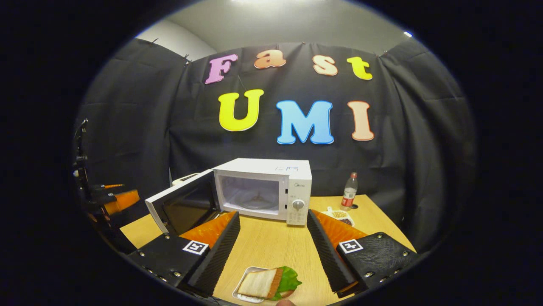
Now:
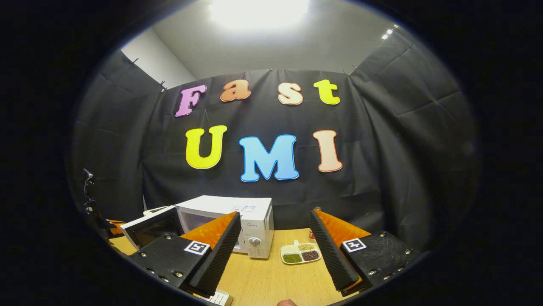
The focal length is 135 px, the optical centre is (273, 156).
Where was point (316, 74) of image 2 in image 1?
[348, 51]
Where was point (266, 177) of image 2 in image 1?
[302, 139]
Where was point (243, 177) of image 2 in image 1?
[280, 139]
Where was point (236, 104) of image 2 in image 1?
[270, 71]
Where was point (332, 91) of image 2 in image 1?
[365, 68]
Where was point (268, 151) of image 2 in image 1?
[305, 115]
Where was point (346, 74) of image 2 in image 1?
[377, 55]
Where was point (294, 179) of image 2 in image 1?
[329, 144]
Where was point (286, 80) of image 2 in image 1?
[319, 53]
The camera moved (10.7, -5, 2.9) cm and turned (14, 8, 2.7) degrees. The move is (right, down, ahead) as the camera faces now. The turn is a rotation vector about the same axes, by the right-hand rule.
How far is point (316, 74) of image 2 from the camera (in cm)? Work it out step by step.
Match in image 1: (348, 51)
Lens distortion: too large to triangulate
Depth ≈ 93.0 cm
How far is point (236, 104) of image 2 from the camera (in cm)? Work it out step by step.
Match in image 1: (270, 71)
Lens distortion: too large to triangulate
Depth ≈ 87.2 cm
